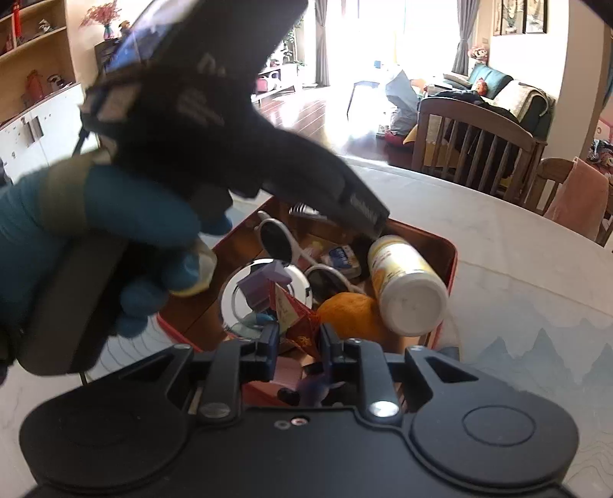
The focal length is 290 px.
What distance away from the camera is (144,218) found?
87 millimetres

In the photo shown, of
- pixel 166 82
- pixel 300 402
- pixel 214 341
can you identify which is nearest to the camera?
pixel 166 82

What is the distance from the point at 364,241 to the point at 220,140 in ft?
0.680

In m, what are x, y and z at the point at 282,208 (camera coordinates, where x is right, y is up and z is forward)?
(-0.019, 0.055, 0.286)

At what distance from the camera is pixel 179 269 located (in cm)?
11.6

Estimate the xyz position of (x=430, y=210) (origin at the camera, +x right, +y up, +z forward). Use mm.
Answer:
(173, 69, 350)

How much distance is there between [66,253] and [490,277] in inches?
14.04

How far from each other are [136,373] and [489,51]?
4691mm

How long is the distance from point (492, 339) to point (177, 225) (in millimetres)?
268

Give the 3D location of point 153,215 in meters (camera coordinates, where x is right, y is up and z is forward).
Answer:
(-0.052, 0.016, 0.089)

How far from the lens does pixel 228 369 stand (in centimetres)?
7.6

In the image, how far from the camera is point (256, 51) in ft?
0.268

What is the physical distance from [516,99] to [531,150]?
1.062m

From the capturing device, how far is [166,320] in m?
0.195

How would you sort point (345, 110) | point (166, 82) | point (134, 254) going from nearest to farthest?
point (166, 82) < point (134, 254) < point (345, 110)

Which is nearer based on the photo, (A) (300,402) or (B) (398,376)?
(B) (398,376)

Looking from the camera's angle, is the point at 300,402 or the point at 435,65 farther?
the point at 435,65

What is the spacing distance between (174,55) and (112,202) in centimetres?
5.3

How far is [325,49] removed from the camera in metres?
3.542

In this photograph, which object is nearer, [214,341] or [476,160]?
[214,341]

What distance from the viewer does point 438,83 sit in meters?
1.901

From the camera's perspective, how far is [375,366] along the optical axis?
0.079m

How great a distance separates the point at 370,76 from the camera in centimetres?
257.8
